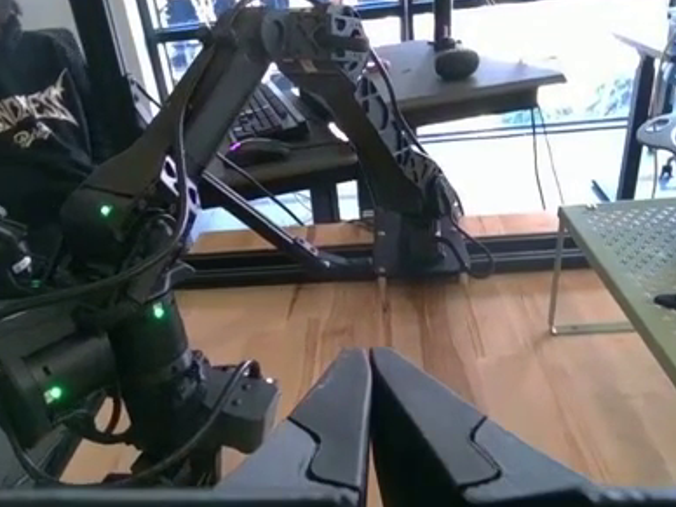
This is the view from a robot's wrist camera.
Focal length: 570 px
When the surface at (642, 445) and the surface at (124, 72) are compared by camera distance, the farther is the surface at (124, 72).
Measured from the camera, the surface at (410, 295) is 28.9 inches away.
Ranking the surface at (535, 37) and the surface at (110, 74) by depth, the farther comes out as the surface at (535, 37).
